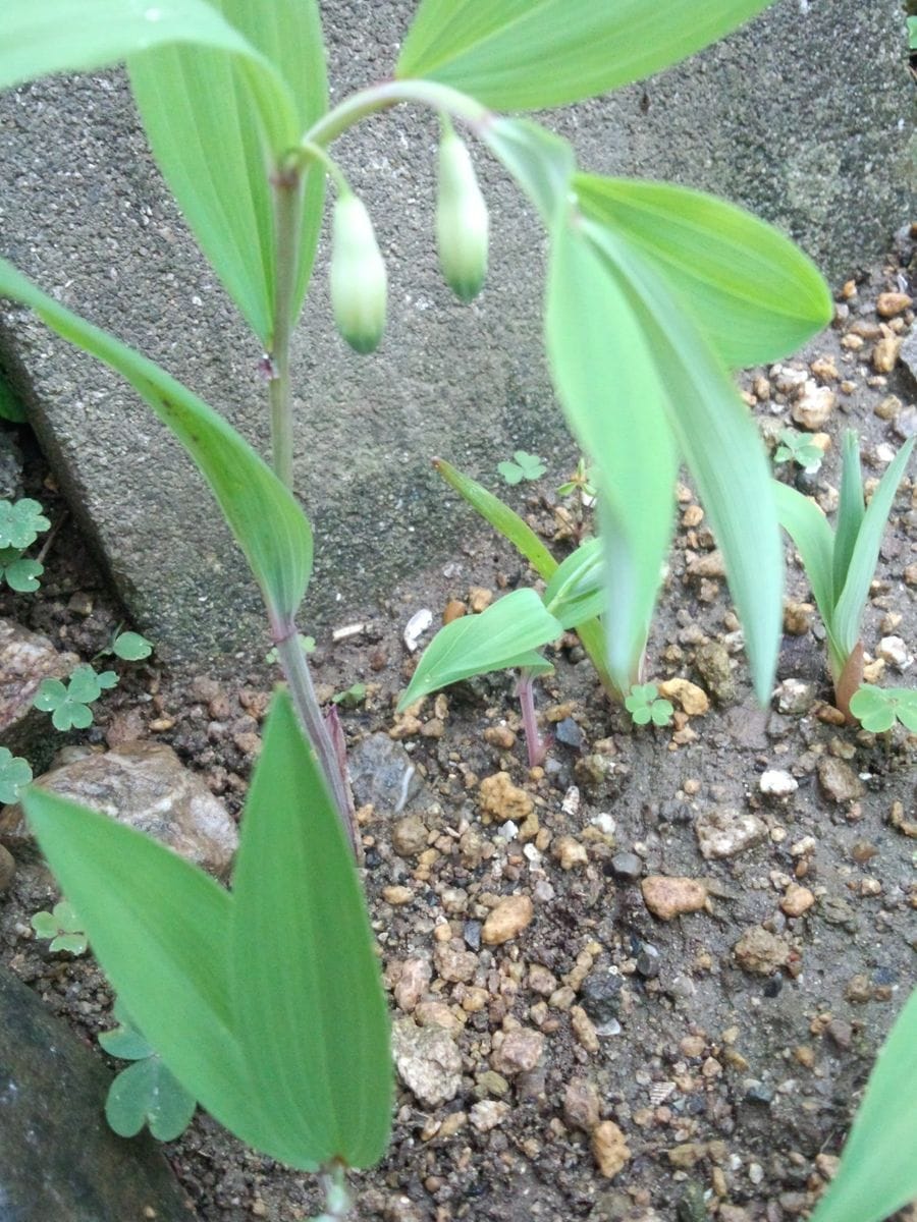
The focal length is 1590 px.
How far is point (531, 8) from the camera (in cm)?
21.4
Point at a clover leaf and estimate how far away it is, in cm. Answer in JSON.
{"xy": [73, 697], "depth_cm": 34.5}
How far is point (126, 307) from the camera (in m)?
0.33
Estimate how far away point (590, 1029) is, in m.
0.31
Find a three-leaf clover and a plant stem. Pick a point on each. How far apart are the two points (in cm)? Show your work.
Three-leaf clover: pixel (143, 1087), depth ≈ 27.9 cm
Plant stem: pixel (283, 314), depth ≈ 23.7 cm
Offset across the image ≈ 13.1 cm
Depth offset = 27.9 - 23.7 = 4.2 cm
Distance = sqrt(offset across the image^2 + depth offset^2) = sqrt(13.1^2 + 4.2^2) = 13.8 cm
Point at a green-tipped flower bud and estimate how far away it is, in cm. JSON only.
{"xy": [460, 220], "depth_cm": 19.8}
